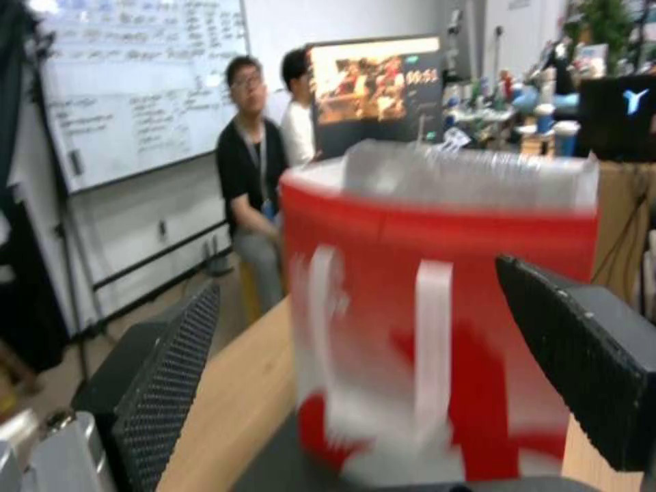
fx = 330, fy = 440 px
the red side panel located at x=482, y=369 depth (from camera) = 268 millimeters
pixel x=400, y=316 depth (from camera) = 289 millimeters
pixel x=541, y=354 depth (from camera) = 98 millimeters
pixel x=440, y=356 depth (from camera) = 243 millimeters
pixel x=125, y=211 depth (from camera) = 2348 millimeters
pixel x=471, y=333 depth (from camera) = 261 millimeters
